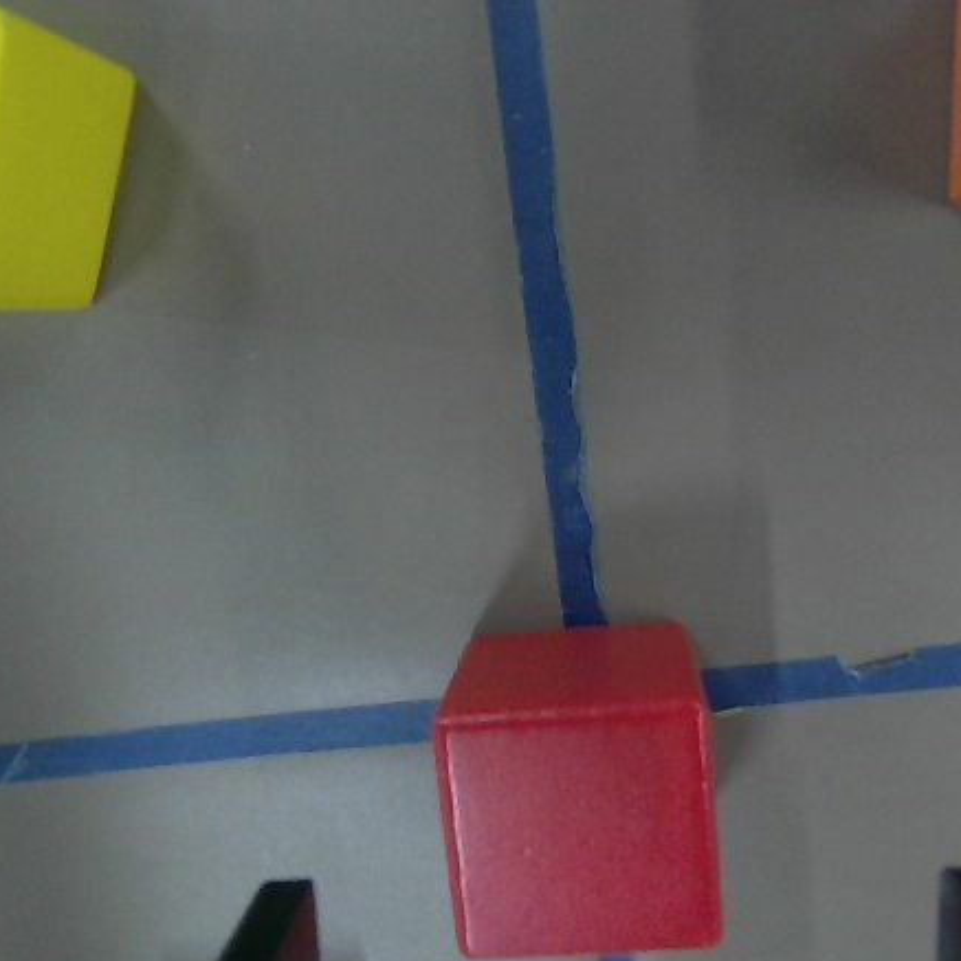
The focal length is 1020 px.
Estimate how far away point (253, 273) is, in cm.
21.5
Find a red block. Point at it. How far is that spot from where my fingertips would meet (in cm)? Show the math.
Where the fingertips would meet: at (620, 896), depth ≈ 16.0 cm
Red block: at (572, 735), depth ≈ 18.0 cm
Ahead = object depth - fingertip depth = 18.0 - 16.0 = 2.0 cm
Right of the fingertips ≈ -0.7 cm
Down from the fingertips ≈ -2.1 cm
Total distance = sqrt(ahead^2 + right^2 + down^2) = sqrt(2.0^2 + (-0.7)^2 + (-2.1)^2) = 3.0 cm
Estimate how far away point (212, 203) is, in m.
0.212
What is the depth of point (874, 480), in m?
0.216
